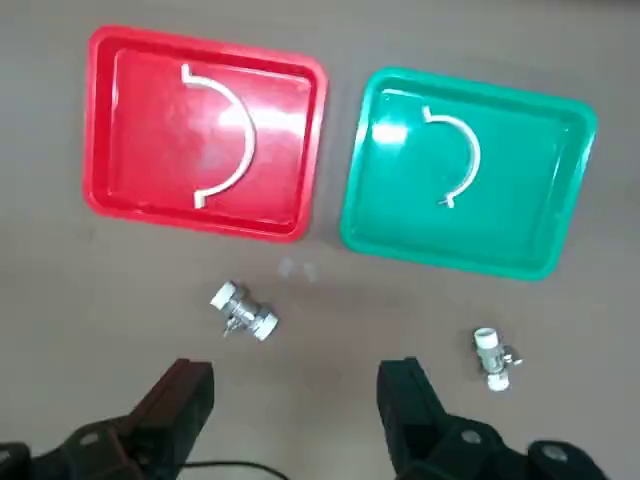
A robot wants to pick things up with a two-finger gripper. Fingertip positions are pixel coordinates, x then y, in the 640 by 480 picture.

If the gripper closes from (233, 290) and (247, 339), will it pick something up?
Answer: No

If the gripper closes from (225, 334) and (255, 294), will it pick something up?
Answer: Yes

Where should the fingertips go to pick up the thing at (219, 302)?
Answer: [[220, 330], [258, 295]]

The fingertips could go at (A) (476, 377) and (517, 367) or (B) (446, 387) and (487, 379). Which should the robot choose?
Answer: A

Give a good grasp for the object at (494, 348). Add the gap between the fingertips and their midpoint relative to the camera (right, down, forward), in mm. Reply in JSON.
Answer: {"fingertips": [[472, 362], [523, 348]], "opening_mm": 86, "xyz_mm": [286, 182, 629]}

